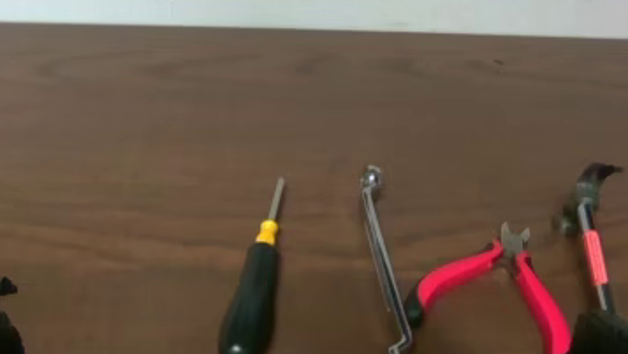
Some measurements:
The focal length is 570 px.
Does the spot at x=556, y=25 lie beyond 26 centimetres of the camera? yes
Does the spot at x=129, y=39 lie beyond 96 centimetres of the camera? no
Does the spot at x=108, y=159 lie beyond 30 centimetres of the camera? yes
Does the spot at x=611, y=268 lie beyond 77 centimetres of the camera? no
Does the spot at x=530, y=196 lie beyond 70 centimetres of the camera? no
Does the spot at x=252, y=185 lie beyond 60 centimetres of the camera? no
